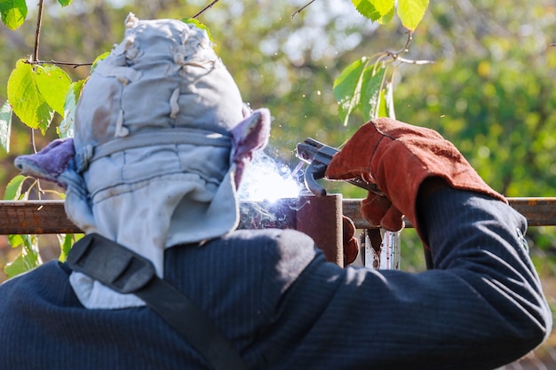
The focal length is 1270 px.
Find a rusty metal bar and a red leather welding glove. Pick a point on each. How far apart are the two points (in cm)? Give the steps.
Rusty metal bar: pixel (322, 224), depth ~ 173.9 cm
Red leather welding glove: pixel (401, 168), depth ~ 159.4 cm
Difference across the image ~ 12.1 cm
Depth difference = 173.9 - 159.4 = 14.5 cm
Distance = sqrt(difference across the image**2 + depth difference**2) = sqrt(12.1**2 + 14.5**2) = 18.9 cm
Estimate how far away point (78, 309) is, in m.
1.513
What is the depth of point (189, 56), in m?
1.549
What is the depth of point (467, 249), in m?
1.522
